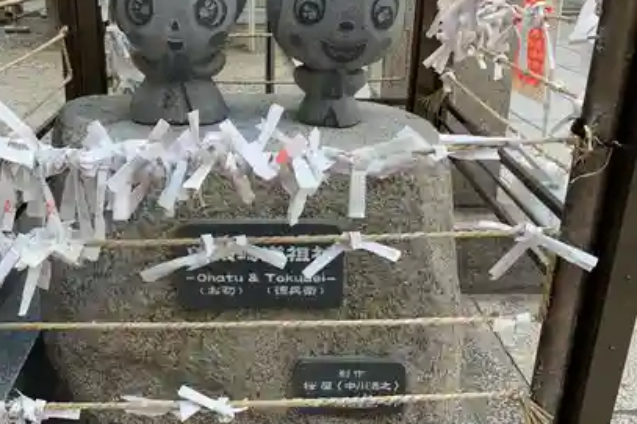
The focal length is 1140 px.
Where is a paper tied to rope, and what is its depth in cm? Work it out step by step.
Location: (215, 255)
Edge pixels: (140, 273), (279, 251)
Size in pixels = sqrt((279 - 140)^2 + (273 - 251)^2) = 141 px
Actual size ≈ 15.9 cm
Distance from the camera = focal length * actual size / size in pixels = 1140 * 15.9 / 141 = 128.6 cm
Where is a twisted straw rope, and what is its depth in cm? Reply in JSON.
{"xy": [241, 324], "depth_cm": 134.7}
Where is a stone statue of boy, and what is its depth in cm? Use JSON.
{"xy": [337, 13], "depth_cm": 153.9}
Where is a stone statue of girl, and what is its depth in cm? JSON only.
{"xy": [177, 13], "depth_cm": 154.1}
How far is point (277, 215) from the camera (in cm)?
149.5
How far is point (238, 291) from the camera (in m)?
1.496
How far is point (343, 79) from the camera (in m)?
1.623
